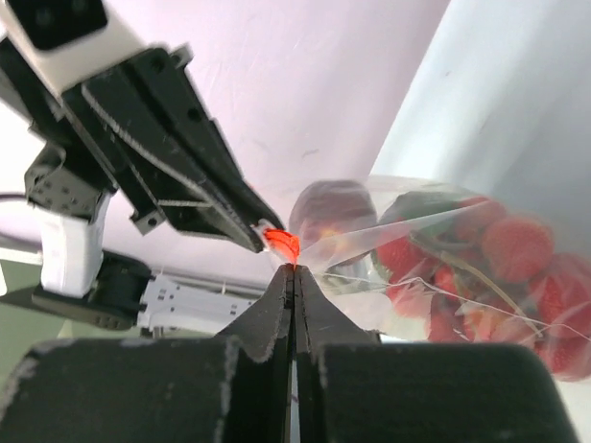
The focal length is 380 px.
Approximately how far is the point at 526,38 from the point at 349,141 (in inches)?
15.43

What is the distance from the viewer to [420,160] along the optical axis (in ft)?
1.747

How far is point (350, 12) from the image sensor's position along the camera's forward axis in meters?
0.600

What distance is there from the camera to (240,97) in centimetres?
68.5

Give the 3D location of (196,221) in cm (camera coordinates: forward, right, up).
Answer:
(24.0, -6.3, 0.0)

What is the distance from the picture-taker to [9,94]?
0.263 meters

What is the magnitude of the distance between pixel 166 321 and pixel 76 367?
545mm

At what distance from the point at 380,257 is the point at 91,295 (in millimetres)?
416

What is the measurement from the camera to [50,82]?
0.206 m

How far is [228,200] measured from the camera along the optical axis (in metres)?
0.203

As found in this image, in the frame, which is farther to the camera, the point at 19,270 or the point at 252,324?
the point at 19,270

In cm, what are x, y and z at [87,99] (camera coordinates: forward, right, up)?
(20.2, -11.2, 6.6)

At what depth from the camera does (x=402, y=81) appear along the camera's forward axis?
66.5cm

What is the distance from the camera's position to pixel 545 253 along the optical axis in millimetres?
252

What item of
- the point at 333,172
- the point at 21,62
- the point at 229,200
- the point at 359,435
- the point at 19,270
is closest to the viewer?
the point at 359,435

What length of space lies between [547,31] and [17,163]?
0.855 metres

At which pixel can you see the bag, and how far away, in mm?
(437, 272), 250 mm

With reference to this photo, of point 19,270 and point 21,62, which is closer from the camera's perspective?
point 21,62
